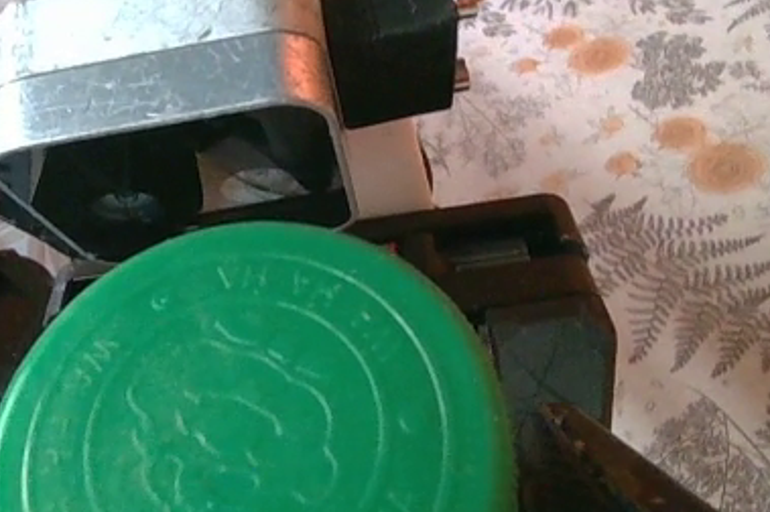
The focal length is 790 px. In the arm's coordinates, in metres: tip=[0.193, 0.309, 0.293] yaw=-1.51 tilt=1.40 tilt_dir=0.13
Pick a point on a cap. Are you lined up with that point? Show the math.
Cap: at (246, 378)
Going straight down, the gripper lands at: (304, 447)
Error right in the picture ≈ 0.005 m, ignoring height (the point only appears left of the landing spot because of the viewpoint)
Error up in the picture ≈ -0.010 m, ignoring height (the point only appears above the landing spot because of the viewpoint)
Picture right, in the arm's axes = (cos(yaw), sin(yaw)) = (cos(-1.51), sin(-1.51)) = (0.061, -0.998)
Picture up, in the arm's axes = (-sin(yaw), cos(yaw)) = (0.998, 0.061)
Move = error right * picture right + error up * picture up = 0.005 * (0.061, -0.998) + (-0.010) * (0.998, 0.061) = (-0.010, -0.006) m
Goal = tip + move = (0.193, 0.309) + (-0.010, -0.006) = (0.183, 0.303) m
Distance to move = sqrt((-0.010)^2 + (-0.006)^2) = 0.012 m
Lined up (within 0.02 m)? 0.012 < 0.02, so yes
